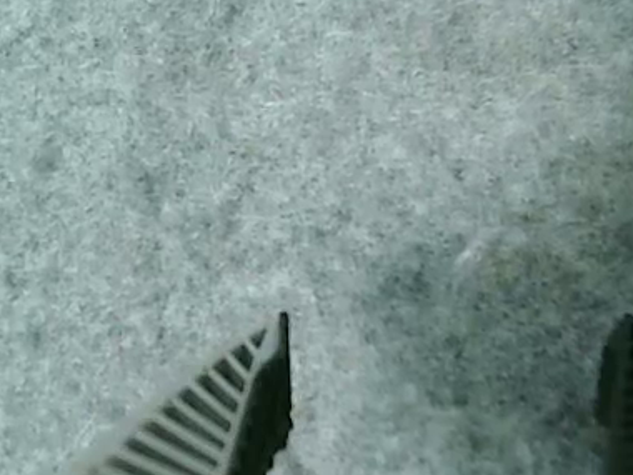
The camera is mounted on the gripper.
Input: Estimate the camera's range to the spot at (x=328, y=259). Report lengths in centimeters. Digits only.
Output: 16.4
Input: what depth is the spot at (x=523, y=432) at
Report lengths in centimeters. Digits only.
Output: 14.6
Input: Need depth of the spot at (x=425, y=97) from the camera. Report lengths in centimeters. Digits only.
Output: 16.3
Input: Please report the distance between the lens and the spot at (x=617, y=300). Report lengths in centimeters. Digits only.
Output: 14.4
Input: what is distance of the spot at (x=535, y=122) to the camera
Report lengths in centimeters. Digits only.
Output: 15.5
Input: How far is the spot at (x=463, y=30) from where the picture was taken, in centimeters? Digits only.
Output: 16.4
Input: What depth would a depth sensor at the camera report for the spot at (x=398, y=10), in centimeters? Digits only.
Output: 16.9
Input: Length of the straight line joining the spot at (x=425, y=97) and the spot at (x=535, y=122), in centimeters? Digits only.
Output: 2.5
